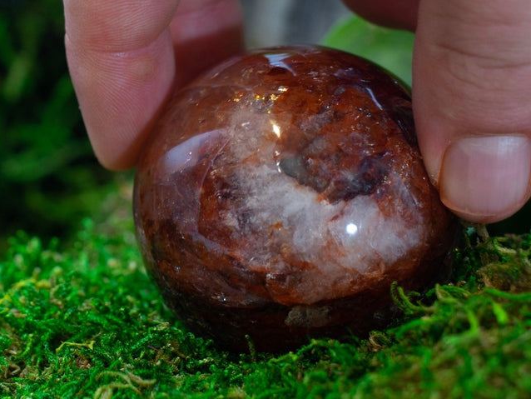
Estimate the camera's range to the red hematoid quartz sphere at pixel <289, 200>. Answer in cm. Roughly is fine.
19 cm.

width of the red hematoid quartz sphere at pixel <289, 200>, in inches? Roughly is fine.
2 in.

